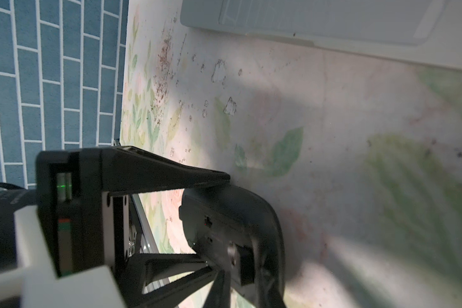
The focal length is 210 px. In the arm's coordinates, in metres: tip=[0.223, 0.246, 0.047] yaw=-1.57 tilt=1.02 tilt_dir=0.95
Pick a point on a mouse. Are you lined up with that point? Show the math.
Mouse: at (246, 219)
Going straight down, the gripper lands at: (274, 264)
Offset right in the picture ≈ -0.016 m
Offset up in the picture ≈ 0.019 m
Picture right, in the arm's axes = (cos(yaw), sin(yaw)) = (cos(-1.57), sin(-1.57)) = (0.001, -1.000)
Picture up, in the arm's axes = (-sin(yaw), cos(yaw)) = (1.000, 0.001)
Move = offset right × picture right + offset up × picture up = -0.016 × (0.001, -1.000) + 0.019 × (1.000, 0.001) = (0.019, 0.016) m
Goal = tip + move = (0.223, 0.246) + (0.019, 0.016) = (0.242, 0.262) m
Distance to move = √(0.019² + 0.016²) = 0.025 m
Lined up (within 0.02 m)? 0.025 ≥ 0.02, so no
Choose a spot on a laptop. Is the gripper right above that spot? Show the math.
Laptop: at (357, 10)
Going straight down, the gripper lands at: (274, 264)
Offset right in the picture ≈ 0.040 m
Offset up in the picture ≈ 0.108 m
Picture right, in the arm's axes = (cos(yaw), sin(yaw)) = (cos(-1.57), sin(-1.57)) = (0.001, -1.000)
Picture up, in the arm's axes = (-sin(yaw), cos(yaw)) = (1.000, 0.001)
Move = offset right × picture right + offset up × picture up = 0.040 × (0.001, -1.000) + 0.108 × (1.000, 0.001) = (0.108, -0.040) m
Goal = tip + move = (0.223, 0.246) + (0.108, -0.040) = (0.331, 0.206) m
Distance to move = √(0.108² + (-0.040)²) = 0.115 m
Lined up (within 0.02 m)? 0.115 ≥ 0.02, so no
